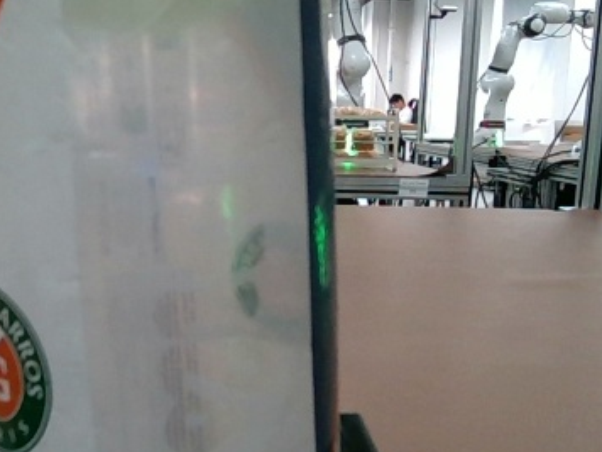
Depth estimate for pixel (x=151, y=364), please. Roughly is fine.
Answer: 94 mm.
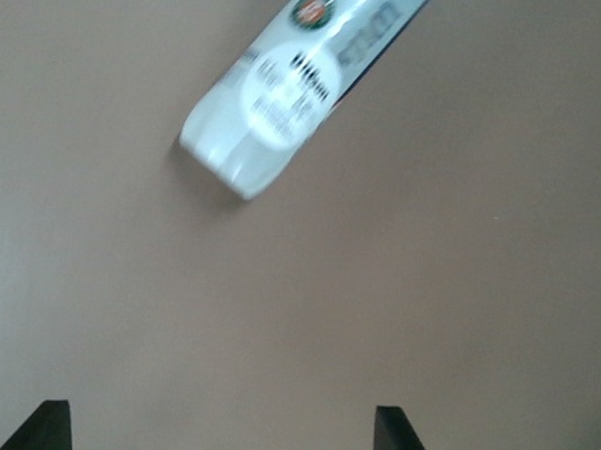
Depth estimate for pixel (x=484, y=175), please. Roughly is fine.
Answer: 479 mm.
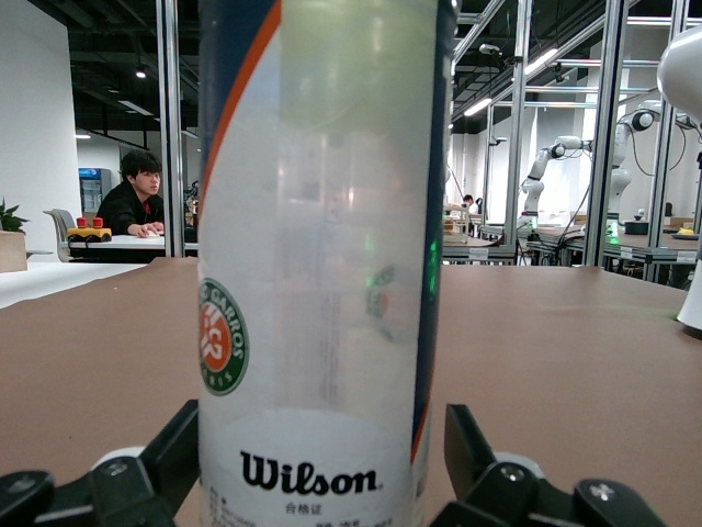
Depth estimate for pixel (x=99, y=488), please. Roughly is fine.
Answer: 99 mm.
